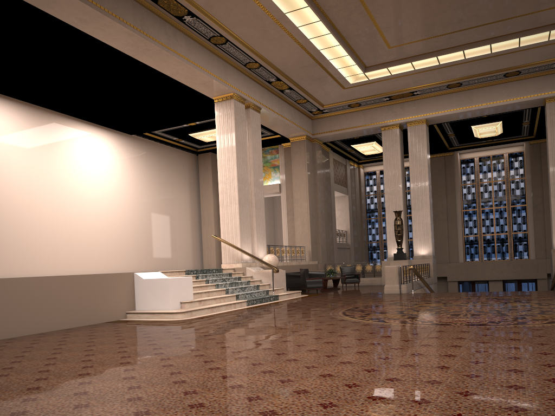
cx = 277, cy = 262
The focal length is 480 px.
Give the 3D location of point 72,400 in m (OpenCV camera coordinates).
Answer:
(-1.56, 1.05, 3.64)

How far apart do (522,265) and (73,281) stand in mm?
20745

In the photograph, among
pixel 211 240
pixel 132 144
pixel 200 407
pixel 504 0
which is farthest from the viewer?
pixel 211 240

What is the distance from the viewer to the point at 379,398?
3301 mm

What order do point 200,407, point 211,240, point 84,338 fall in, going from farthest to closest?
1. point 211,240
2. point 84,338
3. point 200,407

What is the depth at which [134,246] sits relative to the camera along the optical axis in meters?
18.5

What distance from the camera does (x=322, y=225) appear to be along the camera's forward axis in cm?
2070

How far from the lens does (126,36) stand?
10860 mm

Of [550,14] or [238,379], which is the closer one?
[238,379]

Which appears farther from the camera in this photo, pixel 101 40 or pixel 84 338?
pixel 101 40

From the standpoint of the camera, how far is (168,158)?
2069 cm

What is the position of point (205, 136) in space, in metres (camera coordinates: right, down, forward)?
(-2.91, -5.10, 19.22)

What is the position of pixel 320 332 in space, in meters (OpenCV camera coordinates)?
(0.59, 0.97, 6.67)

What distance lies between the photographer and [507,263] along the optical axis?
23.0 metres

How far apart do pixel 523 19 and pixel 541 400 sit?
13.6 meters

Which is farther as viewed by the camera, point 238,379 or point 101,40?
point 101,40

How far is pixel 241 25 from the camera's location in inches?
493

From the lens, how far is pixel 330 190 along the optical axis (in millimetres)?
22372

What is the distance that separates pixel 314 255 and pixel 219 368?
15803mm

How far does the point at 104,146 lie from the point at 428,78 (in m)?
11.9

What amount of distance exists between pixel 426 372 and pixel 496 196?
22721 millimetres

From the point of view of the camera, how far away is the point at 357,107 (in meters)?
19.4

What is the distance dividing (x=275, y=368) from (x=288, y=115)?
50.0 ft
